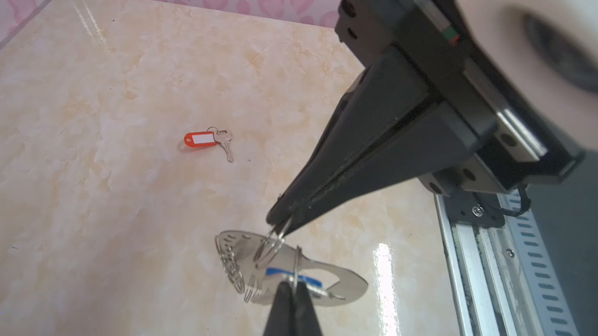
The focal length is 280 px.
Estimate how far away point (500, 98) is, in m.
0.10
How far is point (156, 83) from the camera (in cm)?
45.7
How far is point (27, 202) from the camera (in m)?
0.34
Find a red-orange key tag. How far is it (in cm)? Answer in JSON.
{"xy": [201, 139], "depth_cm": 39.3}
